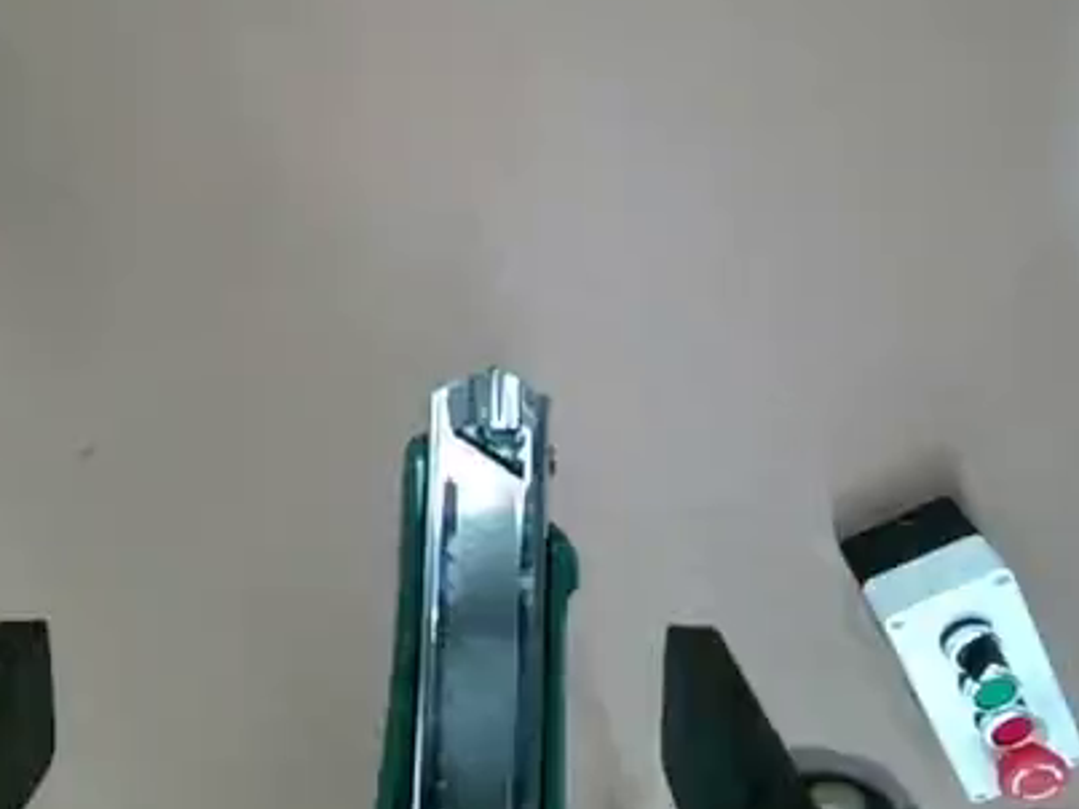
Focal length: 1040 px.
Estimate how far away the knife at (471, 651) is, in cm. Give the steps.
Physical size ≈ 3.1 cm
Opposite edges: (396, 649), (564, 655)
Size in pixels = √((564 - 396)² + (655 - 649)²) = 168 px
Depth = focal length × physical size / size in pixels = 1040 × 3.1 / 168 = 19.2 cm
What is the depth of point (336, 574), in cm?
59.7
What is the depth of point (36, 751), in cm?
13.3
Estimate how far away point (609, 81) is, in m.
0.483
